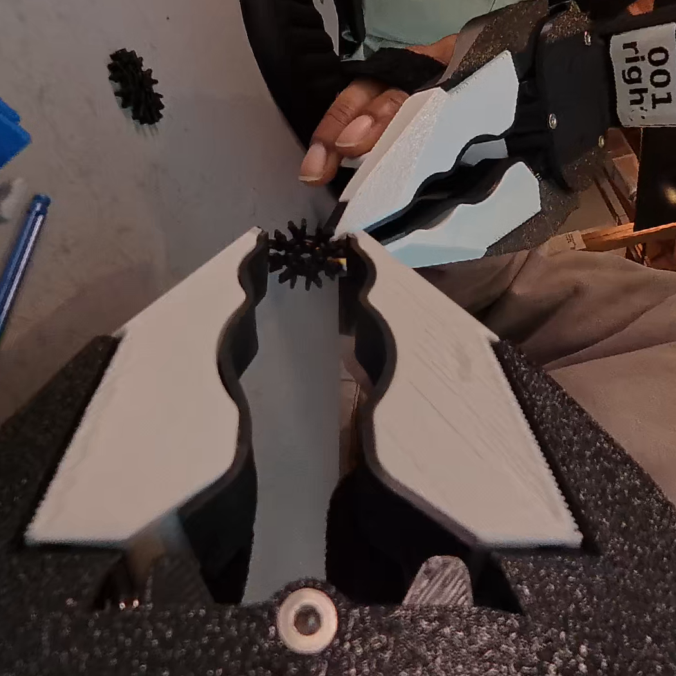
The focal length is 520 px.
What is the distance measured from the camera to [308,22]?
1.083ft

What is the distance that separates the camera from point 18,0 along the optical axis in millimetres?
116

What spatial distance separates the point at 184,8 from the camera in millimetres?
201

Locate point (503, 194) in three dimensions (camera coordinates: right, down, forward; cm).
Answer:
(6.1, -5.5, 19.2)

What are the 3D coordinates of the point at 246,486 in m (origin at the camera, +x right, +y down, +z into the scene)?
(-0.013, 0.021, 0.076)

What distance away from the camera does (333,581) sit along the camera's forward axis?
0.804ft

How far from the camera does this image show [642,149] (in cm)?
451.6

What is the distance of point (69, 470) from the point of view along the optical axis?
72mm

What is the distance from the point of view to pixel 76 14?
135 millimetres

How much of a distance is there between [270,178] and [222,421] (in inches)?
8.14

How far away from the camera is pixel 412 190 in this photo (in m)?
0.16

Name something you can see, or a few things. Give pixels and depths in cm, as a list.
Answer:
- spare black wheel [137,96]: 15.3 cm
- small toothed connector wheel [305,255]: 14.9 cm
